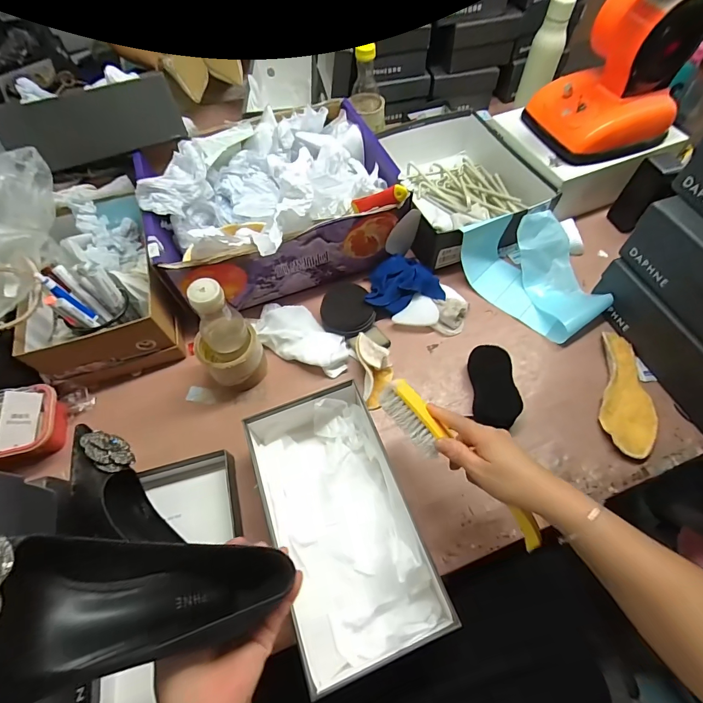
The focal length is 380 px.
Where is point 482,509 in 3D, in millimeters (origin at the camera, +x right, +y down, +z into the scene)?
(177, 212, 494)

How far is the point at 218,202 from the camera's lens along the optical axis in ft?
2.204

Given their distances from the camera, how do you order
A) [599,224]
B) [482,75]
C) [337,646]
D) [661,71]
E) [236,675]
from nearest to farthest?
[236,675]
[337,646]
[661,71]
[599,224]
[482,75]

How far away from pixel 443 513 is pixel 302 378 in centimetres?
28.7

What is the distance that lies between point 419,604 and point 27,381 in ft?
1.997

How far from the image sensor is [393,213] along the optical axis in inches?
23.92

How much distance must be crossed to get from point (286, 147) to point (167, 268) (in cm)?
29.8

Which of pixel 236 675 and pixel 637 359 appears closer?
pixel 236 675

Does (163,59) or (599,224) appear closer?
(599,224)

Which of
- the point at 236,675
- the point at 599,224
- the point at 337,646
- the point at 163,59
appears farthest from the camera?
the point at 163,59

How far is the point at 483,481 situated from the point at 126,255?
66.3 centimetres

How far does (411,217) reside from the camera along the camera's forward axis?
2.083 ft

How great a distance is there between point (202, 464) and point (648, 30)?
886 mm

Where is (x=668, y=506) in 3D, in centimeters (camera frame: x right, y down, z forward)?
(66.4, 32.5, 75.4)

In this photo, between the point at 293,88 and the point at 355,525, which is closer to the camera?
the point at 355,525

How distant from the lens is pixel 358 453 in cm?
51.7

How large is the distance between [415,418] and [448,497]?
0.157 m

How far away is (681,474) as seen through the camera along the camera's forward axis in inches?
33.38

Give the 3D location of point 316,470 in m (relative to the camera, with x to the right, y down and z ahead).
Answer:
(-0.046, 0.162, 0.511)

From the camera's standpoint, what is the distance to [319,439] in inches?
21.41

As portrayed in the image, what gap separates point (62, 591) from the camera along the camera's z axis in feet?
0.790

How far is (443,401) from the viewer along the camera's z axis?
1.862ft

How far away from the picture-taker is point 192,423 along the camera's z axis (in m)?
0.580
